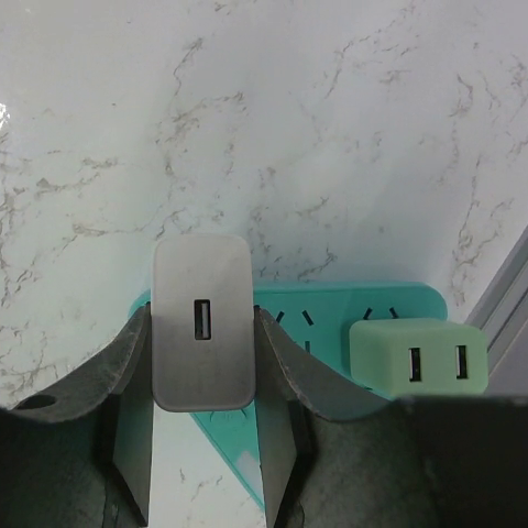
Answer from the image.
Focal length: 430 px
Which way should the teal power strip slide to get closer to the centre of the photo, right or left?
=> left
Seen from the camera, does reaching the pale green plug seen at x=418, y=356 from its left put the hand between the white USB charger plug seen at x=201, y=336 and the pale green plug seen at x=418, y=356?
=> yes
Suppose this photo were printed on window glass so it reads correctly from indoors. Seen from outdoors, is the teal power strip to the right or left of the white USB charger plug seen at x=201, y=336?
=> left
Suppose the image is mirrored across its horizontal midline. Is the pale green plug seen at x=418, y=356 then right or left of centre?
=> right
